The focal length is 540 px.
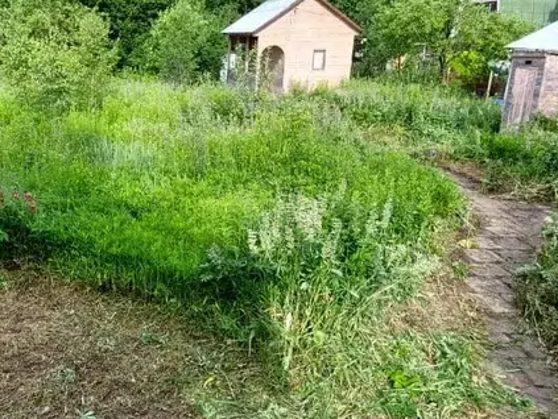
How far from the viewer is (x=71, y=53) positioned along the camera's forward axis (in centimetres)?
821

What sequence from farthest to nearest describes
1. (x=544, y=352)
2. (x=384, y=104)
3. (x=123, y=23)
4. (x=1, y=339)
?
(x=123, y=23)
(x=384, y=104)
(x=544, y=352)
(x=1, y=339)

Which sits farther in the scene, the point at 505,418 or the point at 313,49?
the point at 313,49

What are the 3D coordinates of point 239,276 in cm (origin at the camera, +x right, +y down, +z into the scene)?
(-30, 46, 374)

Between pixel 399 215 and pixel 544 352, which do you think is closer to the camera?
pixel 544 352

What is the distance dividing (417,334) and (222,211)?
181cm

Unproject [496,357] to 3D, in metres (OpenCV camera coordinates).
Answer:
(1.39, 1.00, 3.97)

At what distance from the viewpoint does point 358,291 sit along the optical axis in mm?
3768

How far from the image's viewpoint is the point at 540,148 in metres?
8.66

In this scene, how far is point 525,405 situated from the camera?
350 cm

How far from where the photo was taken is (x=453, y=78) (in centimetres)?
2215

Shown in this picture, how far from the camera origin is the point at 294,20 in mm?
19789

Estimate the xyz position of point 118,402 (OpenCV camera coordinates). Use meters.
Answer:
(-0.91, 1.08, 2.87)

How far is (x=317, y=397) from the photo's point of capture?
10.3ft

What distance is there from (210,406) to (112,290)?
1.48m

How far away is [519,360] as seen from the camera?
13.1 ft

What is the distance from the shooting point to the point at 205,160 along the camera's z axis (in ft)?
20.8

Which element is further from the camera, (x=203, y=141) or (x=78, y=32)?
(x=78, y=32)

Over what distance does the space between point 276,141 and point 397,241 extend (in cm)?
284

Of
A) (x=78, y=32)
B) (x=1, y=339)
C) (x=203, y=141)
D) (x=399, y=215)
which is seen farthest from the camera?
(x=78, y=32)

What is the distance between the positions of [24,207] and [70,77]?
15.2 ft

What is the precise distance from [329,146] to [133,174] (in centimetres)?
255

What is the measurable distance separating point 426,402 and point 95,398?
1.89 m
